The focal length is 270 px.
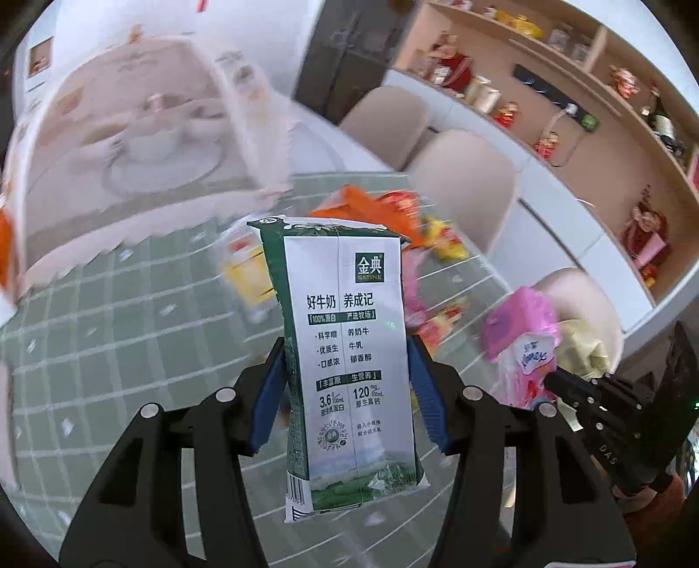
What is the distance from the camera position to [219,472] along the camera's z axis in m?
0.046

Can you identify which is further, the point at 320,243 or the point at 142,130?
the point at 142,130

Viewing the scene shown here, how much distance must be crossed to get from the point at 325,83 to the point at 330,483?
76.47 inches

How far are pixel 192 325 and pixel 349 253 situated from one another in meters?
0.197

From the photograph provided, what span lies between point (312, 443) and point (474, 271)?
426 mm

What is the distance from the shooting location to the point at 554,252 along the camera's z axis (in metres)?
0.850

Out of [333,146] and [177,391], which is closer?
[177,391]

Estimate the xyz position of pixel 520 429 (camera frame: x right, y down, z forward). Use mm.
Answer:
(54, 47, 60)

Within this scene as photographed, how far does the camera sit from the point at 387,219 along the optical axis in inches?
13.05

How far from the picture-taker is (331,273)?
112 mm

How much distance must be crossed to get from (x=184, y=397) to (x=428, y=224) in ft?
1.492

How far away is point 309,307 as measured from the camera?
10.6 cm

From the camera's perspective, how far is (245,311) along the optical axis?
257mm

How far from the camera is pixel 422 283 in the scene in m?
0.372

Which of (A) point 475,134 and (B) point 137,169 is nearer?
(B) point 137,169

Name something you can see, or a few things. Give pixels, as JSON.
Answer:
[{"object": "white mesh food cover", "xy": [131, 144]}]

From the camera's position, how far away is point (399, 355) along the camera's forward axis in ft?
0.374

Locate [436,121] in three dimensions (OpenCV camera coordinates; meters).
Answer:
(0.415, -0.728, 1.040)
